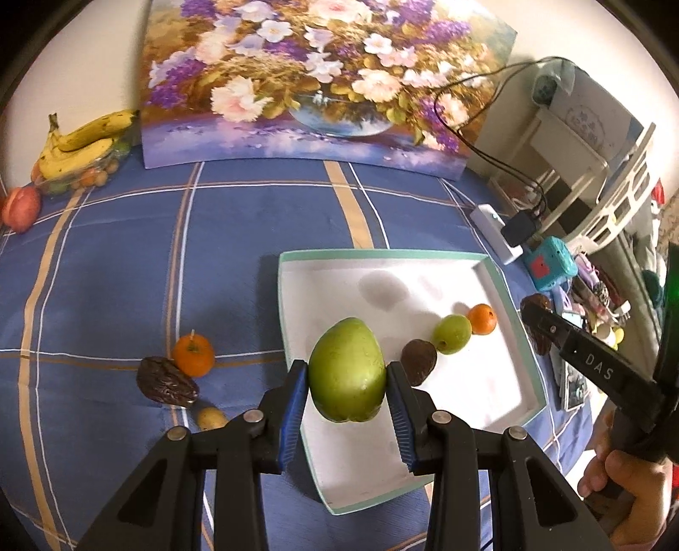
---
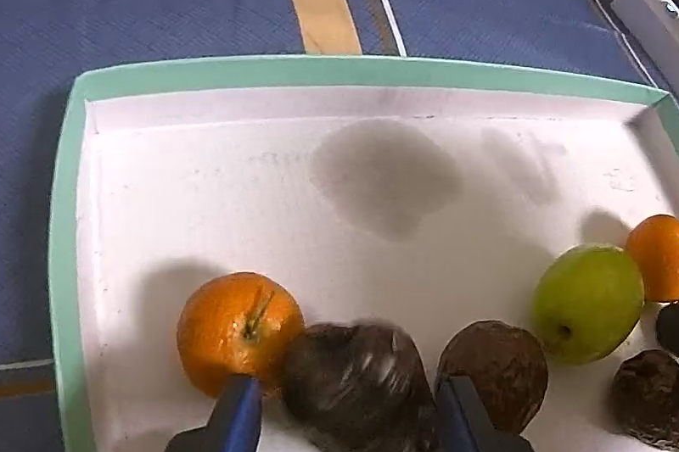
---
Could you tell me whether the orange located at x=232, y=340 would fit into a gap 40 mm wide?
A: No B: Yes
B: Yes
